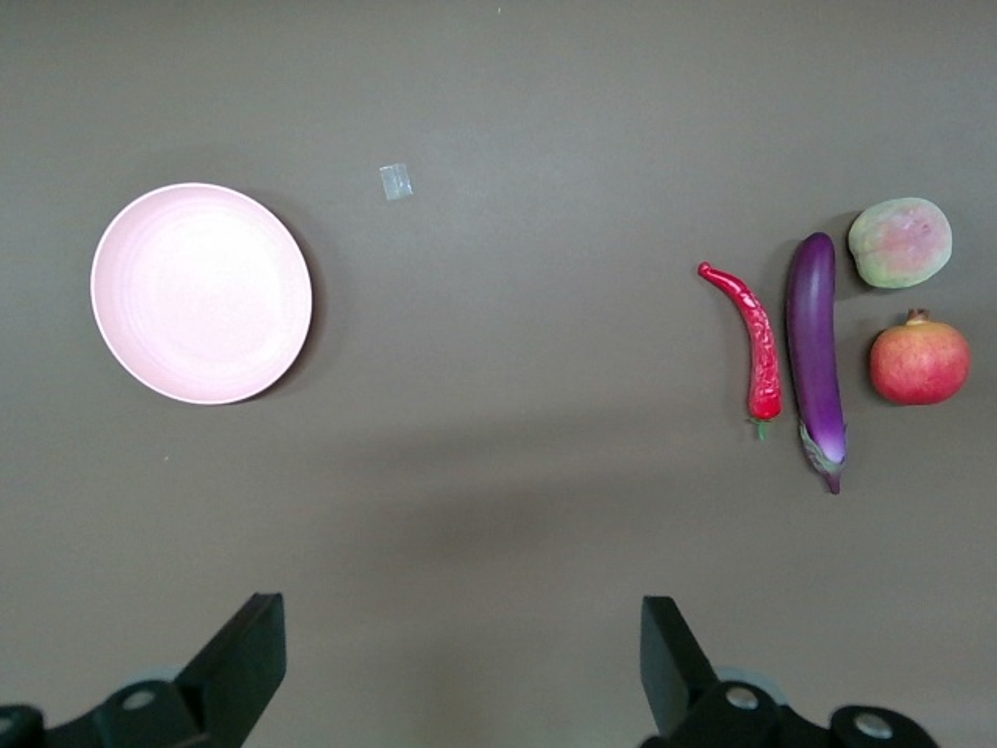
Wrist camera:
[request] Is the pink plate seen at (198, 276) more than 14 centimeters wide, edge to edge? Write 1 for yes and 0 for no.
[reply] 1
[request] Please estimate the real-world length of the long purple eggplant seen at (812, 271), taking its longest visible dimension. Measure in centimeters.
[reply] Approx. 22 centimeters
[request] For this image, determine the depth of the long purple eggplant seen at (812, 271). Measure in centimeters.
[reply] Approx. 54 centimeters
